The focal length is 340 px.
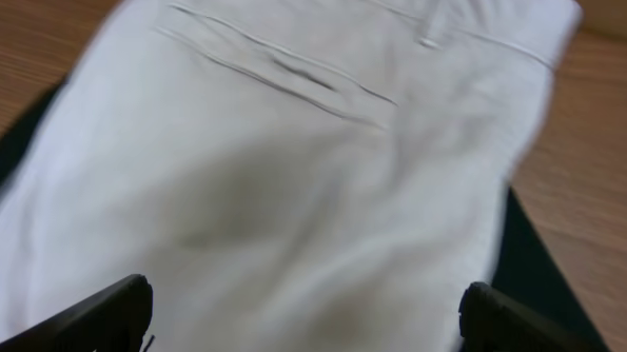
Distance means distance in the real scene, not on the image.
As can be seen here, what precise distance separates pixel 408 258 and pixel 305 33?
133 millimetres

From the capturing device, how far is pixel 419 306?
15.7 centimetres

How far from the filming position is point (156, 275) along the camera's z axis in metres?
0.171

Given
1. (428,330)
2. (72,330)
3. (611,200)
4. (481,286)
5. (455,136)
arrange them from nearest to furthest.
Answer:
(72,330), (481,286), (428,330), (455,136), (611,200)

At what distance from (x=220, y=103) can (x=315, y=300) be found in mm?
109

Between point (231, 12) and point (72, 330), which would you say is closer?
point (72, 330)

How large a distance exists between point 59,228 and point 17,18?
0.241m

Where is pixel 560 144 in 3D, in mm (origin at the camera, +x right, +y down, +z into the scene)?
(185, -23, 256)

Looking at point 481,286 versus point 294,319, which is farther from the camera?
point 294,319

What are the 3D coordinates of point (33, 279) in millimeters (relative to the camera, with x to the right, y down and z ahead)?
(-143, 53, 171)

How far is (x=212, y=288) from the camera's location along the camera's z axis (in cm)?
17.2

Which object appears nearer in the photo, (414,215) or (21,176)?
(414,215)

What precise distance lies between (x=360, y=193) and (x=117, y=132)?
13.0 centimetres

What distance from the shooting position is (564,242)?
0.239 metres

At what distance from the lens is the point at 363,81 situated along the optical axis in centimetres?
18.7

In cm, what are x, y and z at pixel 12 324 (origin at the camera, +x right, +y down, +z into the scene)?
(-15.5, 7.6, 17.3)

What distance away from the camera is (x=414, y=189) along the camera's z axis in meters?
0.168

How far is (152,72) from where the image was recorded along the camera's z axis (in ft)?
0.591

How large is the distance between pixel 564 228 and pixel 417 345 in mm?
163

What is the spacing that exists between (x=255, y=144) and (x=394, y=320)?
0.106m

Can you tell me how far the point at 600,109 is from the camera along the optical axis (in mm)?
262

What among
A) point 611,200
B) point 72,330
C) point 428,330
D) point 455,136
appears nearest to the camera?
point 72,330

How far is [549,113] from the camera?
262mm
